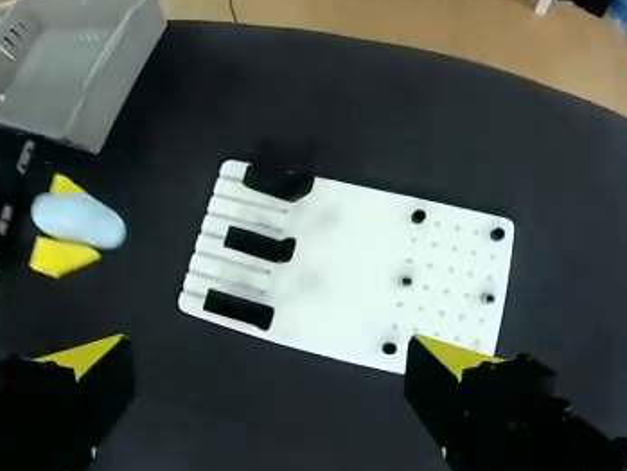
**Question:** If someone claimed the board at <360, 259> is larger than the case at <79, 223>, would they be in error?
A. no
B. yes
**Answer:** A. no

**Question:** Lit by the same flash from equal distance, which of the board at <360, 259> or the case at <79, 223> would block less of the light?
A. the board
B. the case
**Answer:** B. the case

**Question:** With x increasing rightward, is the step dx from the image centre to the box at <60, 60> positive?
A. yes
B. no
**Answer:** B. no

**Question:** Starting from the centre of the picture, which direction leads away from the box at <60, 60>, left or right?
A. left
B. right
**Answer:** B. right

